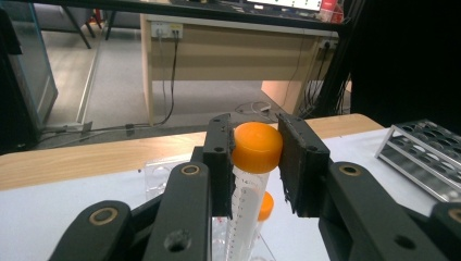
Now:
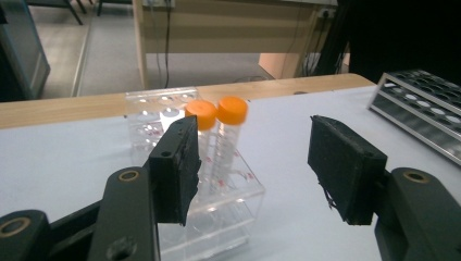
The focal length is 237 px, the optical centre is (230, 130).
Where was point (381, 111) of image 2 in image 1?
[388, 160]
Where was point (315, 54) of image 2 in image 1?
[318, 82]
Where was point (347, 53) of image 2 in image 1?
[349, 81]
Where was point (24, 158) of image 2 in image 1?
[41, 221]
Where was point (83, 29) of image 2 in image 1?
[91, 53]
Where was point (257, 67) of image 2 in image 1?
[259, 93]
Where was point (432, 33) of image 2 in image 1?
[431, 69]
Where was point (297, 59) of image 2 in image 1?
[299, 86]
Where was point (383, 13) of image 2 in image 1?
[383, 48]
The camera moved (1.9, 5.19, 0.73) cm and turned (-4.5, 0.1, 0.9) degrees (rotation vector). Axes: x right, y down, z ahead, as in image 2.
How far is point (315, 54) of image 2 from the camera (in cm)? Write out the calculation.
In image 1: (318, 82)
Lens distortion: small
Without the rotation = (318, 82) rotated by (4.5, -0.1, -0.9) degrees = (318, 61)
Disparity in y = 61 - 54 = 7 px, too small to triangulate
Depth by eye: about 178.3 cm
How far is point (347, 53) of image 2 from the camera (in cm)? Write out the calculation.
In image 1: (349, 81)
Lens distortion: small
Without the rotation = (349, 81) rotated by (4.5, -0.1, -0.9) degrees = (350, 59)
Disparity in y = 59 - 53 = 6 px, too small to triangulate
Depth by eye: about 145.6 cm
